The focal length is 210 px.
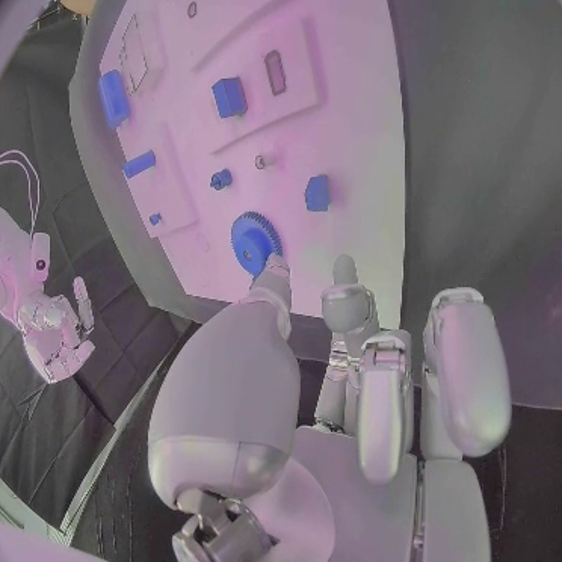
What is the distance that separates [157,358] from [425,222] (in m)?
1.692

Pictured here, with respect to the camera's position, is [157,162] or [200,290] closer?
[157,162]

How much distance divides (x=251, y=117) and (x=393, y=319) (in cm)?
19.2

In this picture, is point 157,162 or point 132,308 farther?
point 132,308

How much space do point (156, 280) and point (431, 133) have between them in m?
0.591

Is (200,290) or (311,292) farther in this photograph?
(200,290)

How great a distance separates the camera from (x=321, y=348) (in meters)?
0.263

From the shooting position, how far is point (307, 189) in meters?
0.142

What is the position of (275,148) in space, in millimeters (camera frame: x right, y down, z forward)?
(-6, -87, 159)

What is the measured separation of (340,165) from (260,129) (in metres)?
0.071

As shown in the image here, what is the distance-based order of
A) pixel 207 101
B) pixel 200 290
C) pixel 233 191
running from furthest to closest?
pixel 200 290 → pixel 233 191 → pixel 207 101

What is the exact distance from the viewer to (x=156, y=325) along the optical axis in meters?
1.398

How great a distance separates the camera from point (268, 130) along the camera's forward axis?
154 millimetres

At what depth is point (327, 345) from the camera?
0.829 feet

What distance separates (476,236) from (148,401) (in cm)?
148.3

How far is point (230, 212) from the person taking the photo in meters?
0.224

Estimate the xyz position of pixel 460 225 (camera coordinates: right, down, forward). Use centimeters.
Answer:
(12.8, -3.7, 11.2)

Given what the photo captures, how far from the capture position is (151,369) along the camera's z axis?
129.6 centimetres

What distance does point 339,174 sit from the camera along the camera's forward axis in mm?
143

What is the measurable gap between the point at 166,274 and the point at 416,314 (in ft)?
1.566

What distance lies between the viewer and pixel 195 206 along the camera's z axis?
249mm

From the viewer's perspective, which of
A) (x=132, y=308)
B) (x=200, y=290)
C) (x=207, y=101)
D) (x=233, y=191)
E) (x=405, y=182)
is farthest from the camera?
(x=132, y=308)

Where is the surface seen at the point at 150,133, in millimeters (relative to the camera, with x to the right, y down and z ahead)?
(-177, -160, 226)
